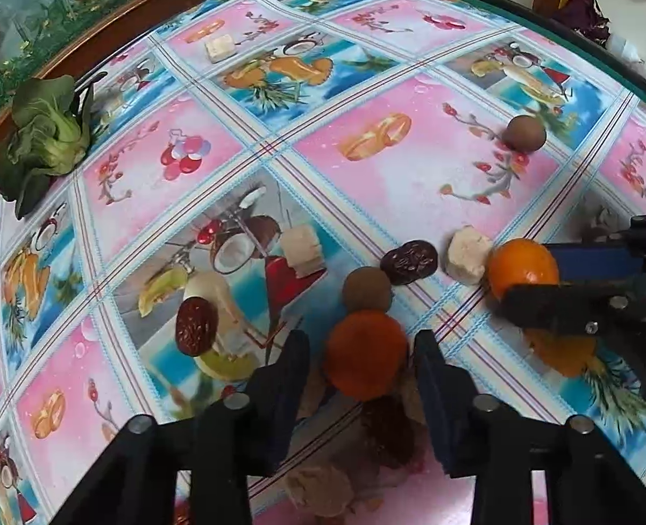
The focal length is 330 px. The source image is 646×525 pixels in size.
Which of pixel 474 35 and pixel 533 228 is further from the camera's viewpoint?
pixel 474 35

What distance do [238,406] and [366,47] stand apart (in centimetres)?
29.5

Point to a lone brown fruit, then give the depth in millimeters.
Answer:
(524, 133), 163 millimeters

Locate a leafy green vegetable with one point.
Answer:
(48, 137)

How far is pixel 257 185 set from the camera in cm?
19.1

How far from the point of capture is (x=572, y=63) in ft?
0.72

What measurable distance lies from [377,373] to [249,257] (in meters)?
0.09

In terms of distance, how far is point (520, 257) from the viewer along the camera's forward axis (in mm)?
118

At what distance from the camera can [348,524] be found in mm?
108

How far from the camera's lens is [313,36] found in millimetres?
275

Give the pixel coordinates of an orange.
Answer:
(366, 354)

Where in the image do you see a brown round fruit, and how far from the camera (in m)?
[367,288], 0.135 m

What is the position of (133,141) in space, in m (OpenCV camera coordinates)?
(-0.168, -0.103, 0.242)

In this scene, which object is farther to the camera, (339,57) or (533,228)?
(339,57)

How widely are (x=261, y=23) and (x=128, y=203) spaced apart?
26.3 cm

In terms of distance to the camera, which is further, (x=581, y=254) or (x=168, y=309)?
(x=168, y=309)

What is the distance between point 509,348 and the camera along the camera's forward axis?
0.424ft

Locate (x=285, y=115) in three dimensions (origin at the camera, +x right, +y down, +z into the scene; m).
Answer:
(-0.028, -0.103, 0.217)

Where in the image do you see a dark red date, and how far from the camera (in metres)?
[409, 262], 0.139 metres

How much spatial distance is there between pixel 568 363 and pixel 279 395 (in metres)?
0.13

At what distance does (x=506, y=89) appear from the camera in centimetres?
20.6

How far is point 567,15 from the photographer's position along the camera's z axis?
0.72m
